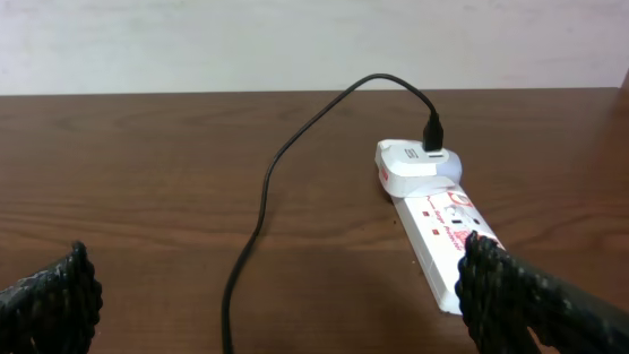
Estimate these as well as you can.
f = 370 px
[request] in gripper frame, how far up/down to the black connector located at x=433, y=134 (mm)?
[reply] 55 mm down
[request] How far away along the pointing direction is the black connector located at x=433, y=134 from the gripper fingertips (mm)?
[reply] 238 mm
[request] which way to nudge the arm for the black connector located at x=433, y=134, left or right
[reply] Right
